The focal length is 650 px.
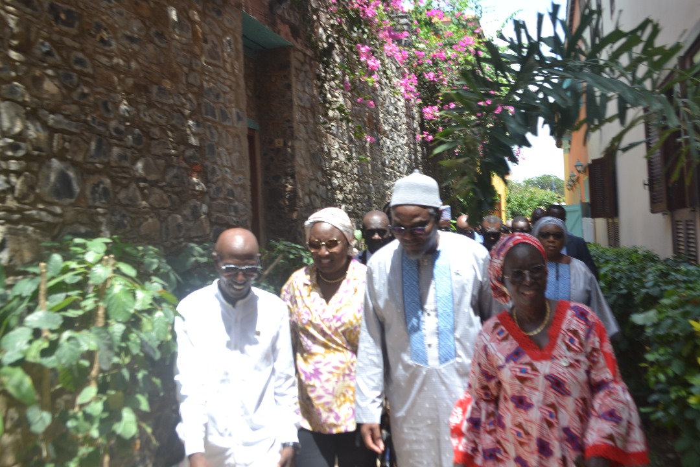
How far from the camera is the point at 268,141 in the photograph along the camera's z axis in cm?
818

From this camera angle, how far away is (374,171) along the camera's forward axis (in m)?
11.9

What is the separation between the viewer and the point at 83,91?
14.4 ft

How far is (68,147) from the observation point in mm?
4199

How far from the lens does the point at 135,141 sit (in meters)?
4.96

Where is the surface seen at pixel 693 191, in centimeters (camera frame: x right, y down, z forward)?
(368, -45, 697)

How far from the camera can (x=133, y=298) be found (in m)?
3.14

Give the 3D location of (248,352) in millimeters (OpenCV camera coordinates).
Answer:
(-500, 586, 3209)

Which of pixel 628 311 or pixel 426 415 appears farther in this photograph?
pixel 628 311

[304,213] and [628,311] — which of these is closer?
[628,311]

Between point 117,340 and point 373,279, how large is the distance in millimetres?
1310

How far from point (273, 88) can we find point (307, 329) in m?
5.16

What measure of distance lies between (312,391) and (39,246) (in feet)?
5.96

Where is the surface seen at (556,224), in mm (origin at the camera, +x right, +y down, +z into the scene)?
(1660, -70, 5238)

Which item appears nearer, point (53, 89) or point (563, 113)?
point (563, 113)

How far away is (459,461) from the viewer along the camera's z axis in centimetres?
281

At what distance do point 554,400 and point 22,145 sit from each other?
3206mm

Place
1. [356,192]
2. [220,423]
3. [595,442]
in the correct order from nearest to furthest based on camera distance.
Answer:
[595,442]
[220,423]
[356,192]

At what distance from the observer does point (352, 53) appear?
982cm

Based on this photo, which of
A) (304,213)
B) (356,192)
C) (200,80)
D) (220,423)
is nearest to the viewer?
(220,423)

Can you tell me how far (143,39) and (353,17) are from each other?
471cm

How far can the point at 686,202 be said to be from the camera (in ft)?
23.9

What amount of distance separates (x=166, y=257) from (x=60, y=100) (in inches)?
58.6
